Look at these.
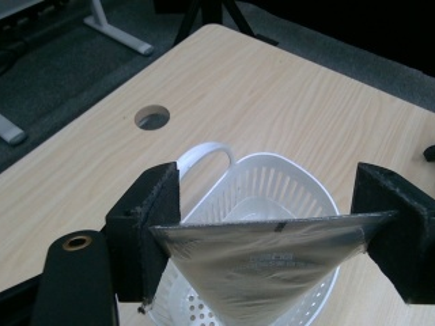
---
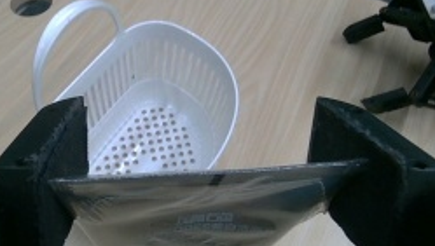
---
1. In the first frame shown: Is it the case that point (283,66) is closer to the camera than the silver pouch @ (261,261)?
Nope
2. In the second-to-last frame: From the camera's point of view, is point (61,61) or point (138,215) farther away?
Point (61,61)
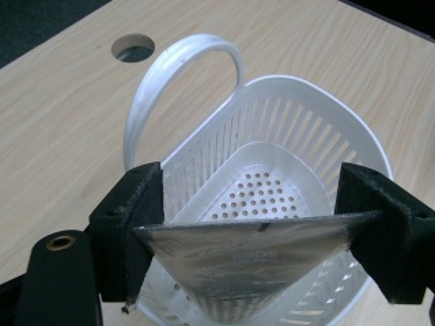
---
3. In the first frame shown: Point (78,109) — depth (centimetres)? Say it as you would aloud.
One hundred thirty-seven centimetres
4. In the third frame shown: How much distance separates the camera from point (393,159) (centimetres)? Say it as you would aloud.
Twenty-eight centimetres
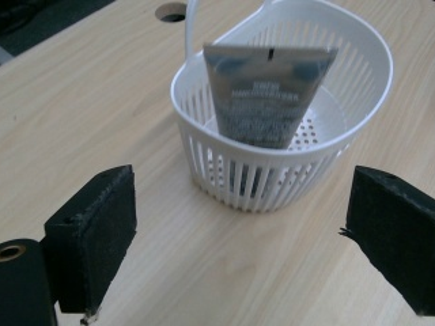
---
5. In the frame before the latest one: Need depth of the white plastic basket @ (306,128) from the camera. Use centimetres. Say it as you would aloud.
Twenty-one centimetres
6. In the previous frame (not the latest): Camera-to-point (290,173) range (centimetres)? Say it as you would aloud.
Twenty-six centimetres
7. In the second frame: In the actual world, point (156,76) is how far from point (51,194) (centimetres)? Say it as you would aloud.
Twenty-eight centimetres
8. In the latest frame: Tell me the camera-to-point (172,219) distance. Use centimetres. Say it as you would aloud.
Twenty-five centimetres
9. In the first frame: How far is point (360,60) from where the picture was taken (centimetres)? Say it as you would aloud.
One hundred forty-two centimetres
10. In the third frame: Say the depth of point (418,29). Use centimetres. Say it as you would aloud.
One hundred twenty centimetres
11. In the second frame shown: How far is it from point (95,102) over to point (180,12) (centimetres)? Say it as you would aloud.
Twenty centimetres
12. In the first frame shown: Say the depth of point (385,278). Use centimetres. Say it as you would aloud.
Twenty-nine centimetres
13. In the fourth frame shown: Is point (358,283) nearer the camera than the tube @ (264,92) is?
Nope
